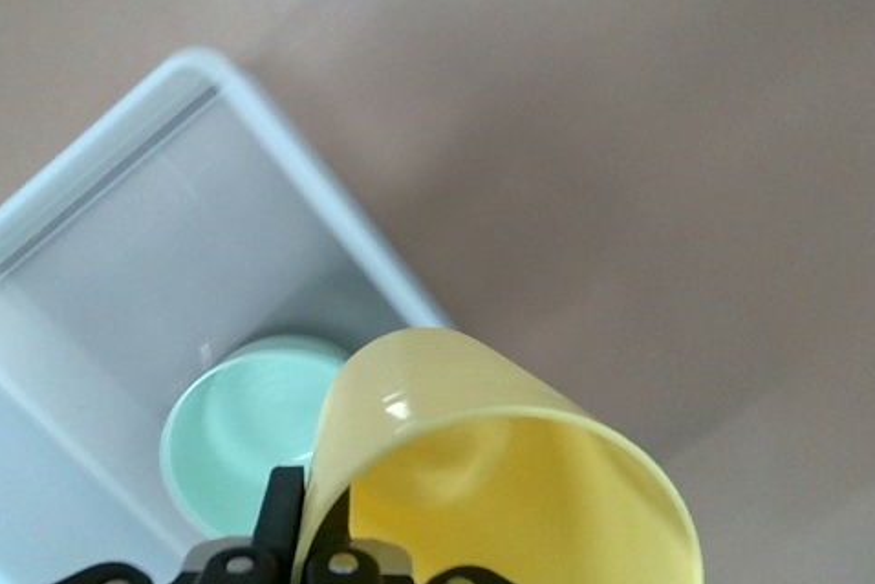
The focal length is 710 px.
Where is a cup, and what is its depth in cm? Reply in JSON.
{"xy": [244, 420], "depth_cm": 40.4}
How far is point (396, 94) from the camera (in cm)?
35.7
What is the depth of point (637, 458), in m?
0.142
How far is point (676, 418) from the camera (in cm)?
40.8
